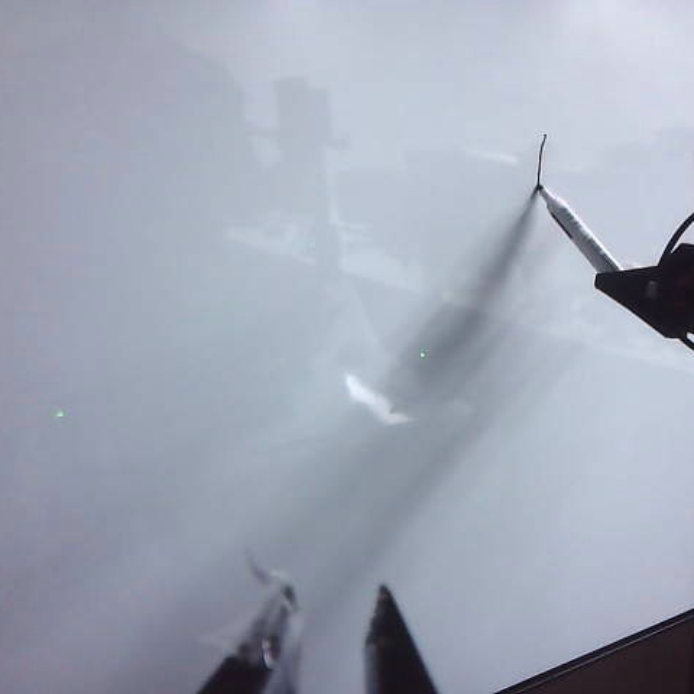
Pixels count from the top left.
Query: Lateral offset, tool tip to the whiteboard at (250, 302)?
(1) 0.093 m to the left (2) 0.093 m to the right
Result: 1
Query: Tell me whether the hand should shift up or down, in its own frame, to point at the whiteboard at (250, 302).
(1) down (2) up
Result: 1
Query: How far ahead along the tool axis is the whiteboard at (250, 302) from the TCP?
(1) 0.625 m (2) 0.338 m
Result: 2
